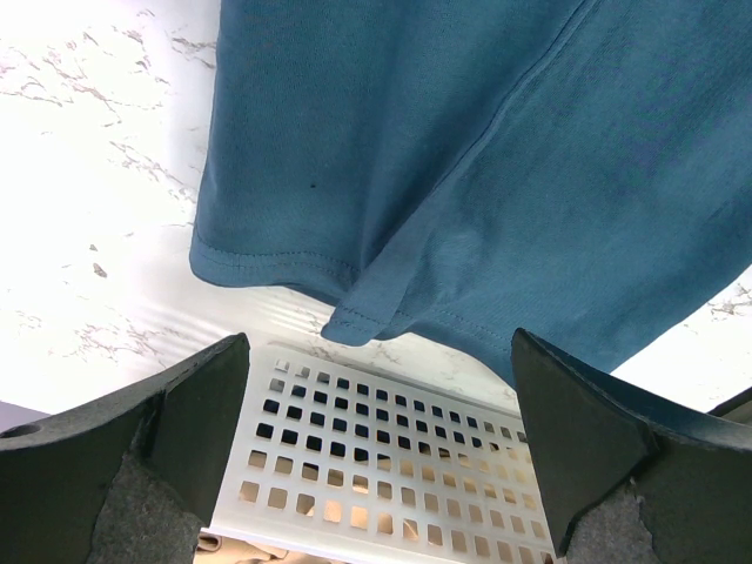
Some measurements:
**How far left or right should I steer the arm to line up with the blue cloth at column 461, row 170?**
Right 2.8 cm.

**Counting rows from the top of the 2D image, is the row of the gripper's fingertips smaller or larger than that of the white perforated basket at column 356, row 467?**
Smaller.

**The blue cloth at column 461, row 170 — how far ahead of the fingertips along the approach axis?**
Around 4.6 cm.

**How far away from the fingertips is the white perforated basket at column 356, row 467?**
Around 7.1 cm.

